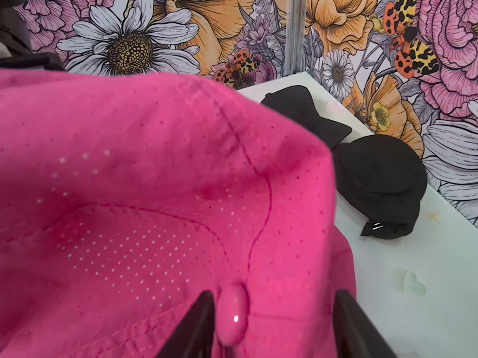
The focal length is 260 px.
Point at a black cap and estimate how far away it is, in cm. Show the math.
Location: (292, 100)
Opposite edges: (277, 91), (345, 136)
Size in pixels = sqrt((345 - 277)^2 + (136 - 91)^2) = 82 px
True size ≈ 17.1 cm
Distance = focal length * true size / size in pixels = 260 * 17.1 / 82 = 54.2 cm
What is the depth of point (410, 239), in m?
0.43
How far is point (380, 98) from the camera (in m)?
0.55
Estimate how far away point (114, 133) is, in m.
0.07
